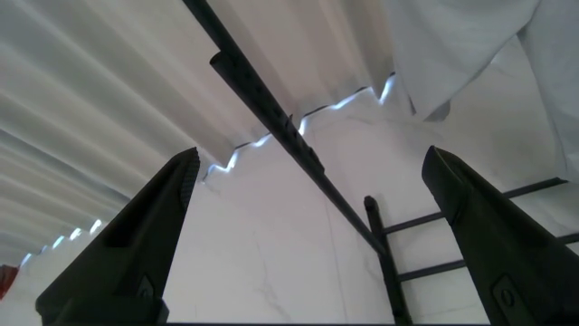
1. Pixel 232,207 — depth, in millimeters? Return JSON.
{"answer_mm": 1270}
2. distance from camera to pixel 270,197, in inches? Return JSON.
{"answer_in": 47.1}
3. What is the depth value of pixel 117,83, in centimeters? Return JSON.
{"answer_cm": 107.7}
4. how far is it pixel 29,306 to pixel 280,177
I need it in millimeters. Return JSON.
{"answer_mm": 1591}
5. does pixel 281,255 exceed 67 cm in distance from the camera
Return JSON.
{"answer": true}
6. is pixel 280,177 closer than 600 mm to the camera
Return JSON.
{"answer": false}
